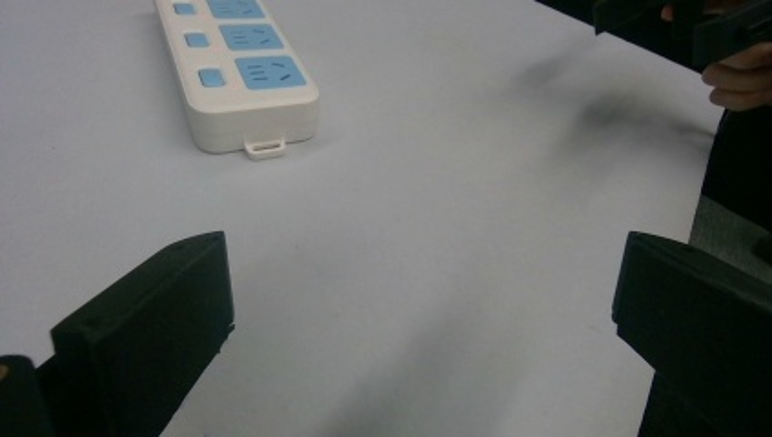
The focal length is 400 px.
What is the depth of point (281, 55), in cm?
24.6
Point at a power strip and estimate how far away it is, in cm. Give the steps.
Position in the image: (248, 86)
Opposite edges: (180, 88), (296, 56)
Apparent size = √((296 − 180)² + (88 − 56)²) = 120 px
Actual size ≈ 7.2 cm
Distance from the camera = focal length × actual size / apparent size = 400 × 7.2 / 120 = 24.0 cm
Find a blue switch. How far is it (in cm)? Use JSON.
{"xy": [210, 75], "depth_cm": 22.0}
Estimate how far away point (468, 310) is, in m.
0.188
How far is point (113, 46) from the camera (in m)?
0.264
